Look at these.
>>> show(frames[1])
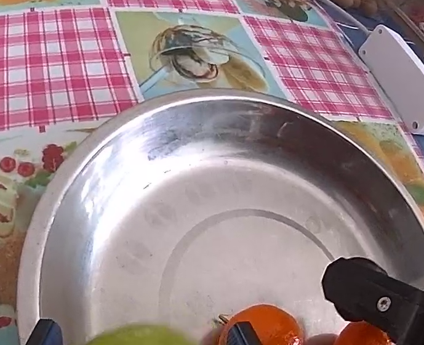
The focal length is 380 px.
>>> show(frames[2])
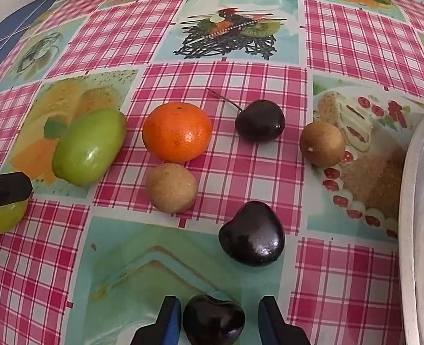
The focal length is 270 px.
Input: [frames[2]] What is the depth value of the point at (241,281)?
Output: It's about 0.124 metres away.
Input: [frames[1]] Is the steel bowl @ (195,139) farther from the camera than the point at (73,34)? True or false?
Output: False.
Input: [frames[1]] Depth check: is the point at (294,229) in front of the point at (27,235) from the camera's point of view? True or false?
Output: False.
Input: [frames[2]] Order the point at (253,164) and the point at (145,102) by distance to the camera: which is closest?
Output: The point at (253,164) is nearer.
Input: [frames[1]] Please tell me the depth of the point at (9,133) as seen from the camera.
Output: Roughly 0.190 metres from the viewpoint.
